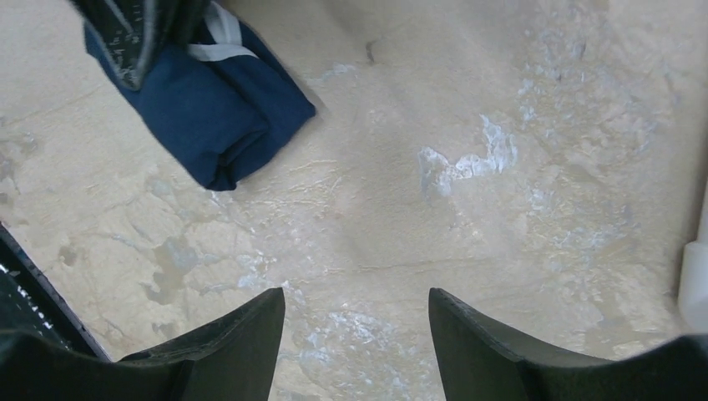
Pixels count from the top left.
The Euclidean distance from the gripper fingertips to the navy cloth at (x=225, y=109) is 0.111 metres.
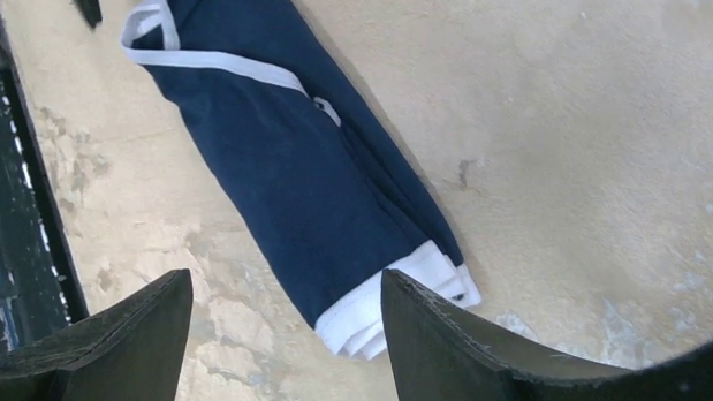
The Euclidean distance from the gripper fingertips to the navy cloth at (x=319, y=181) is 0.084 metres.
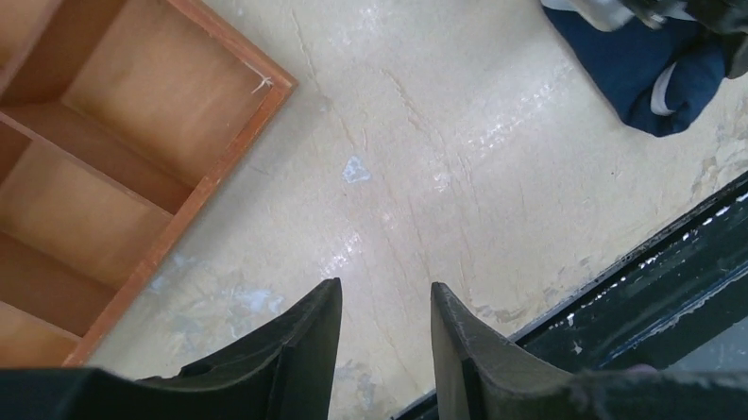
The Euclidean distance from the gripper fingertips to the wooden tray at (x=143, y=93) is 0.178 metres.
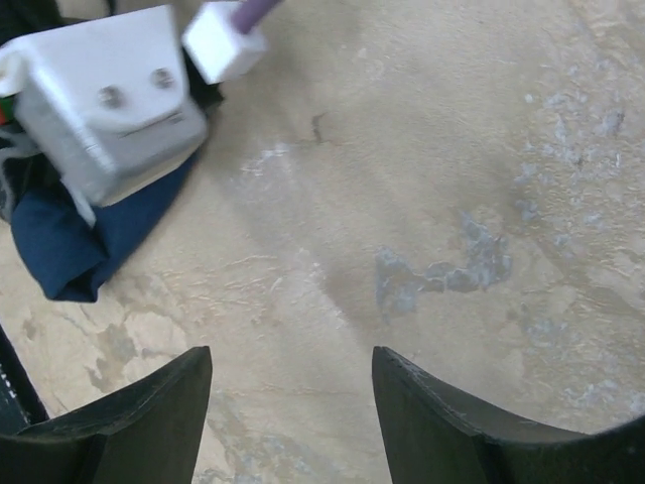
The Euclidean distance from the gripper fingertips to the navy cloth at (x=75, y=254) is 0.143 metres.
